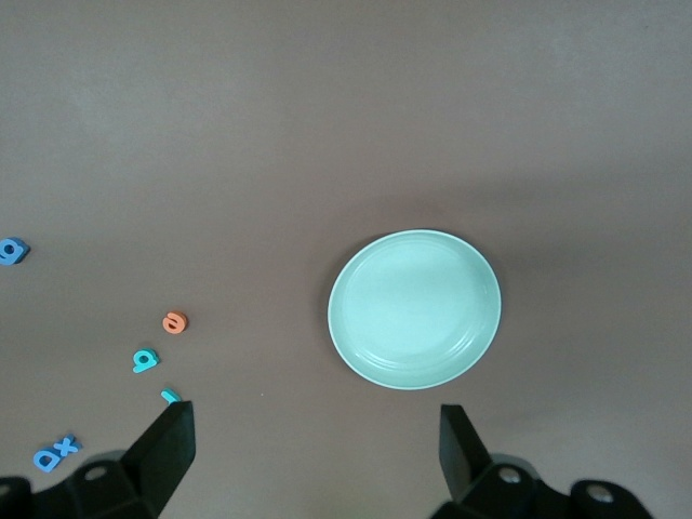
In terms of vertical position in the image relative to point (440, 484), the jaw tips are further up.
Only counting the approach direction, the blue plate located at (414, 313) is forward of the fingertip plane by 33.2cm.
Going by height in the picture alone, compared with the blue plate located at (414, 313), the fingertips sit lower.
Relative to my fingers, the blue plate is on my right.
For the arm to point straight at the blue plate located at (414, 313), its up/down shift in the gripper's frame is 4.1cm down.
